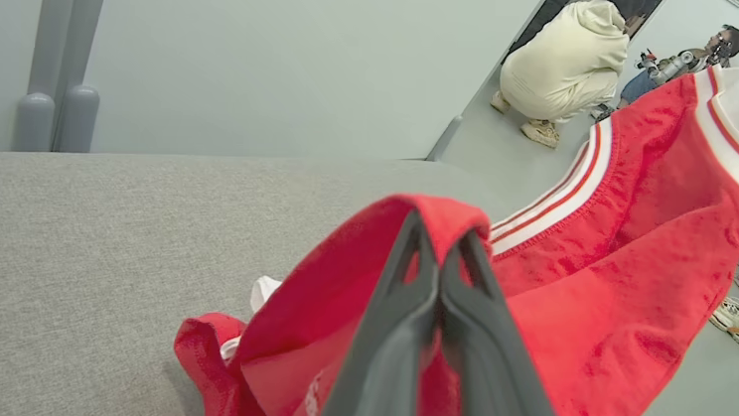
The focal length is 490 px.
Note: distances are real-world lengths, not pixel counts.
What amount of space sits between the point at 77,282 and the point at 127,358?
62 millimetres

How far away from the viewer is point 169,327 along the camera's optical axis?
0.318m

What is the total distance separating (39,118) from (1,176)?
1.074ft

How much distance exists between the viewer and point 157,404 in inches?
10.93

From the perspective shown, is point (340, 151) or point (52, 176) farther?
point (340, 151)

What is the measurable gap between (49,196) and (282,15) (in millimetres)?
490

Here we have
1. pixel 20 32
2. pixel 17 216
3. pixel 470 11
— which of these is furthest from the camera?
pixel 470 11

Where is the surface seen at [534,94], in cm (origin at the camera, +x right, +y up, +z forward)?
(72.0, 49.4, 204.7)

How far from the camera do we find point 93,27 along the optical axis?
607 millimetres

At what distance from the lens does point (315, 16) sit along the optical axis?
2.574 feet

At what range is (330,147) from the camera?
106.0cm

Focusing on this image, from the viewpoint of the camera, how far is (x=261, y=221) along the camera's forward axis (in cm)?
44.0

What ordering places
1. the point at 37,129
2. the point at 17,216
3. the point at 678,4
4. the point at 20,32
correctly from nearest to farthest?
the point at 17,216 → the point at 20,32 → the point at 37,129 → the point at 678,4

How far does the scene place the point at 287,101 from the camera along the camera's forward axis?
0.886 meters

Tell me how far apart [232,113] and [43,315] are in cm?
59.1

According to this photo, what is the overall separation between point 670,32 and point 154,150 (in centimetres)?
334.0

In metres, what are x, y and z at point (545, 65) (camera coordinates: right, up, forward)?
(0.747, 0.607, 1.984)

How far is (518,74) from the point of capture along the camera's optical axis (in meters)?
2.065

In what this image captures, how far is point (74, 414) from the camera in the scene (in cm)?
25.7

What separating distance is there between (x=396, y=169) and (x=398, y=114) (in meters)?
0.486

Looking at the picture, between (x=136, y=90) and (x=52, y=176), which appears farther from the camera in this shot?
(x=136, y=90)

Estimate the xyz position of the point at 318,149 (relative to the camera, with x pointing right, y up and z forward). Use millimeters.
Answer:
(-106, 124, 1041)

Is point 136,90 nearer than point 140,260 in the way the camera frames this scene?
No
